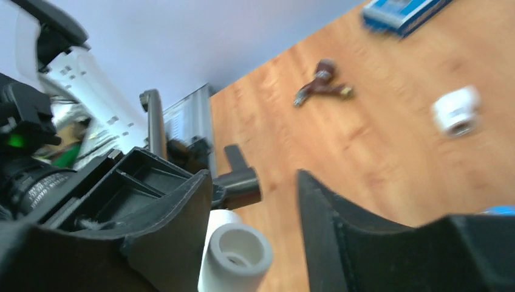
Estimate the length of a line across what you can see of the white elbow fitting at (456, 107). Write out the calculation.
Actual span ≈ 5.7 cm
Edge pixels: (451, 92), (466, 133)
Span in the image = √((466 - 451)² + (133 - 92)²) = 44 px
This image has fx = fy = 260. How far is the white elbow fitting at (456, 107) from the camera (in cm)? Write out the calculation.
Depth = focal length × actual span / span in the image = 260 × 5.7 / 44 = 33.7 cm
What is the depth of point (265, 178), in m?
0.483
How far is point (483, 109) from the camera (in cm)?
35.0
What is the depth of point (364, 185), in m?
0.382
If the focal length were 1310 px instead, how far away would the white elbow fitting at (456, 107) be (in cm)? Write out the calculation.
Depth = focal length × actual span / span in the image = 1310 × 5.7 / 44 = 169.7 cm
